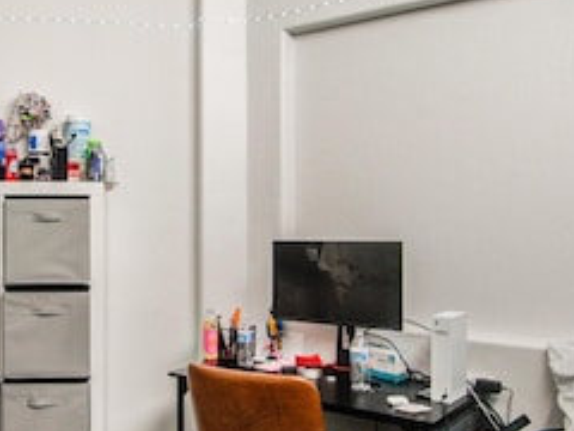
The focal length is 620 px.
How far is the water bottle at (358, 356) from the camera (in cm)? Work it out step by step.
Opposite edges: (359, 330), (360, 388)
True size ≈ 22.3 cm
Apparent size = √((360 - 359)² + (388 - 330)²) = 58 px
Distance from the camera = focal length × true size / apparent size = 620 × 22.3 / 58 = 238.4 cm
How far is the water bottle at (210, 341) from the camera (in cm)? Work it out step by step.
Opposite edges: (210, 313), (210, 364)
True size ≈ 21.8 cm
Apparent size = 364 - 313 = 51 px
Distance from the camera = focal length × true size / apparent size = 620 × 21.8 / 51 = 265.0 cm
